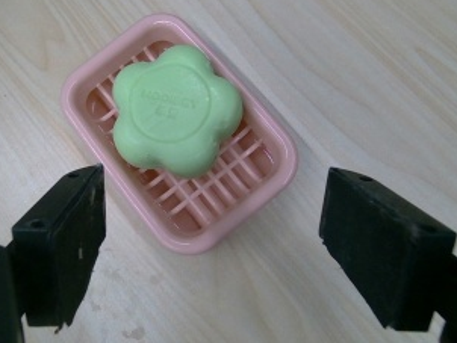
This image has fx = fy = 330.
If the robot picked up the green flower-shaped soap, which horizontal direction would it need to carry it to reach the pink slatted soap dish seen at (x=253, y=191)?
right
I'm curious, is the green flower-shaped soap wider than 9 centimeters? Return a boolean.
false
Direction in the image for moving the pink slatted soap dish seen at (x=253, y=191) to the green flower-shaped soap? Answer up or down.
up
